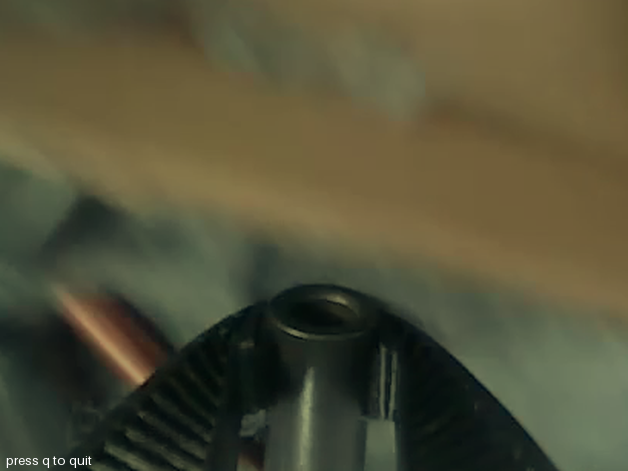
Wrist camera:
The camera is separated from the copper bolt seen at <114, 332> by 5.1 inches.
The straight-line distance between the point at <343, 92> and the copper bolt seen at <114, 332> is 2.4 inches.
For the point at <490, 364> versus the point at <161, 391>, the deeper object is the point at <490, 364>.
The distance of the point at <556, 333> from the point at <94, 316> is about 3.3 inches.
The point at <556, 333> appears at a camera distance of 5.0 inches.
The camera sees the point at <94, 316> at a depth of 5.1 inches.
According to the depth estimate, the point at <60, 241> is 4.9 inches from the camera.
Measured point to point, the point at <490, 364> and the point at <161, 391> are 2.5 inches apart.
